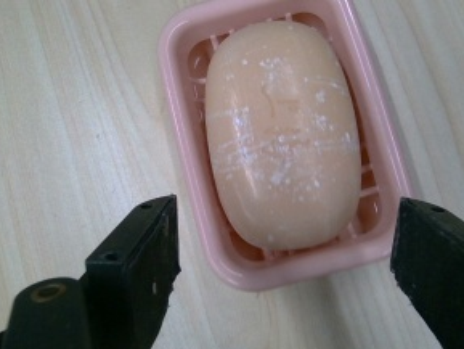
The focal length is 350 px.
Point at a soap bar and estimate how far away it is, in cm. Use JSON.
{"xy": [283, 147], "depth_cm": 12.5}
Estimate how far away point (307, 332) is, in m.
0.161
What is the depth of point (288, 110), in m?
0.127
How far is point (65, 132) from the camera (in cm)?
18.1
